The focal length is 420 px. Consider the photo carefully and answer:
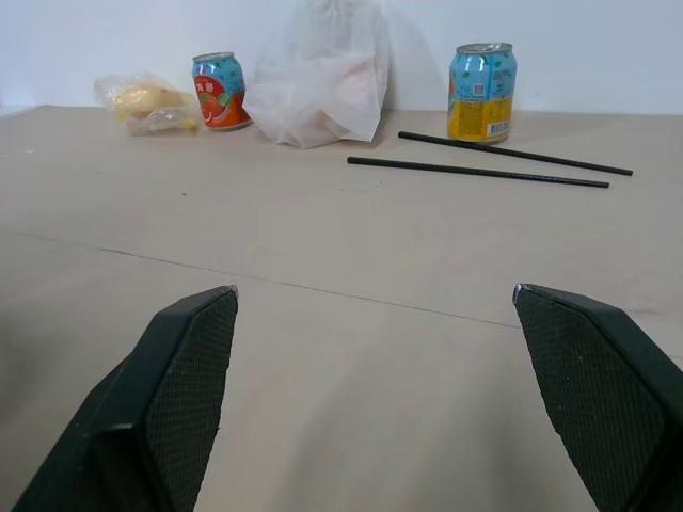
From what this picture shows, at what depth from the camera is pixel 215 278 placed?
286mm

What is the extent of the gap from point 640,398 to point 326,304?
0.636 feet

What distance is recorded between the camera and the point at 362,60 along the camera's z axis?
0.467m

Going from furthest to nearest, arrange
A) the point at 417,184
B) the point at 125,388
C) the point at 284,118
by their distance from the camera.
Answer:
the point at 284,118 → the point at 417,184 → the point at 125,388

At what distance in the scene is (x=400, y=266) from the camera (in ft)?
0.901

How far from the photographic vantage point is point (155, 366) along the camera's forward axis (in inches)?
2.55

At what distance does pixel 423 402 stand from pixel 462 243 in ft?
0.453

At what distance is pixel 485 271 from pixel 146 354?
22.9cm

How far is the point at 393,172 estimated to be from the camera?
0.411m

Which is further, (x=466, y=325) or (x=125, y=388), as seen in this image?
(x=466, y=325)

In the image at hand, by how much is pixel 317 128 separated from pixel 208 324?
1.385ft

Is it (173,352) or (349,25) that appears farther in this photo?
(349,25)

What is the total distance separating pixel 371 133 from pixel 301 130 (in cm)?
7.9

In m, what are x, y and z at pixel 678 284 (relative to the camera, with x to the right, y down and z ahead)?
(0.192, 0.016, 0.234)

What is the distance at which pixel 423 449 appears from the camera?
164 mm

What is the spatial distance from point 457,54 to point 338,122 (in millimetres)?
140

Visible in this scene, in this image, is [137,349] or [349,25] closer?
[137,349]

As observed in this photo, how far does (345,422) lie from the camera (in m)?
0.179

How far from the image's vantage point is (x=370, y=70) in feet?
1.548

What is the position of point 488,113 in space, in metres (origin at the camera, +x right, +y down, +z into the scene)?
(0.156, -0.145, 0.429)

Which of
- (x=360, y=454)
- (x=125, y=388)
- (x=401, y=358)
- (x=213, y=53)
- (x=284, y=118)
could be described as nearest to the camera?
(x=125, y=388)

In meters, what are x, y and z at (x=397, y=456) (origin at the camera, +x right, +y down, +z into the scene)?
(0.024, 0.078, 0.163)

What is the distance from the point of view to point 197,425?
0.074m
